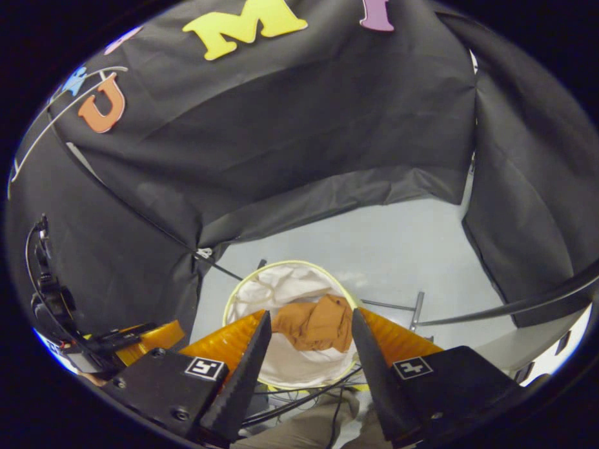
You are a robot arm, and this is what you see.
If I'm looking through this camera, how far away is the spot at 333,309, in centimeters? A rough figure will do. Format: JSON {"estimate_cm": 70}
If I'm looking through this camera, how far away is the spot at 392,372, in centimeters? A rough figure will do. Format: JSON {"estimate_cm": 6}
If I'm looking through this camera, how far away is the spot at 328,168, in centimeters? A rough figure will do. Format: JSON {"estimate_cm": 94}
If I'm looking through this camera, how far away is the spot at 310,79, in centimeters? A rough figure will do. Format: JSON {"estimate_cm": 54}
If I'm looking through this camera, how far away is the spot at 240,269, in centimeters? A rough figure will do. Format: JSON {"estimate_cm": 115}
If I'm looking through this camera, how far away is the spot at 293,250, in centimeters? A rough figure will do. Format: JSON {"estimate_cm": 109}
